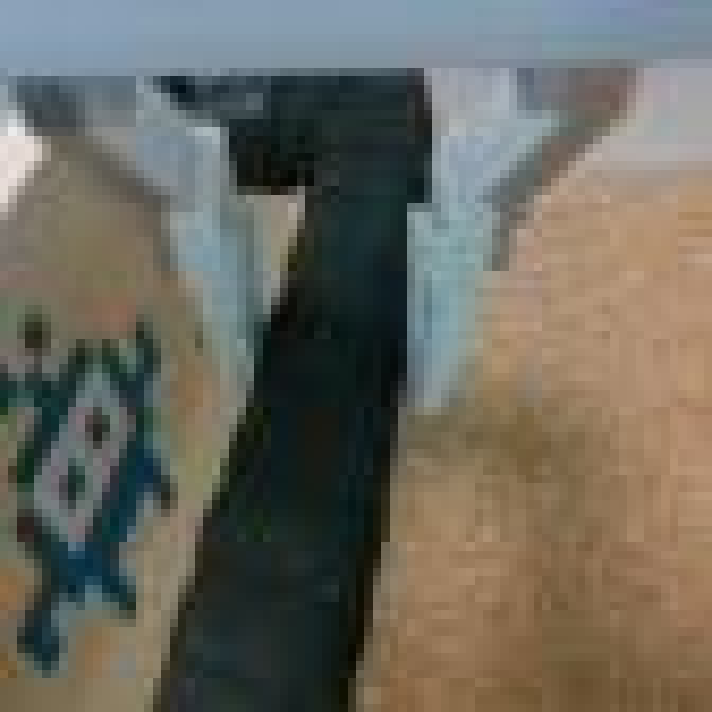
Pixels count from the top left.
Operator: Report the depth value at the spot at pixel 97,572. Answer in a sentence.
Robot: The distance from the camera to the spot at pixel 97,572 is 216 mm.
Operator: How far apart, point to point, are the spot at pixel 487,673 and the spot at pixel 122,224? Answer in a sentence.
Robot: Going straight from the spot at pixel 487,673 to the spot at pixel 122,224 covers 176 mm.
Operator: Do you think the spot at pixel 631,241 or the spot at pixel 122,224 is closer to the camera? Answer in a sentence.
Robot: In this photo, of the spot at pixel 631,241 and the spot at pixel 122,224, the one closer to the camera is the spot at pixel 122,224.
Operator: Farther one, the spot at pixel 487,673 or the spot at pixel 487,411? Answer in a sentence.
Robot: Comparing the spot at pixel 487,411 and the spot at pixel 487,673, the more distant object is the spot at pixel 487,411.
Operator: Range to the spot at pixel 478,673? Answer in a sentence.
Robot: Relative to the camera, the spot at pixel 478,673 sits at a depth of 283 mm.
Operator: Check: the spot at pixel 606,512 nearer than 800 mm to camera?
Robot: Yes.
Operator: I'd like to know the distance between the spot at pixel 97,572 and the spot at pixel 631,241. Answer in a sentence.
Robot: A straight line from the spot at pixel 97,572 to the spot at pixel 631,241 would be 284 mm long.
Operator: How far apart are the spot at pixel 606,512 and the spot at pixel 487,411 in real space, point to point? Answer in a sentence.
Robot: The estimated distance from the spot at pixel 487,411 to the spot at pixel 606,512 is 64 mm.
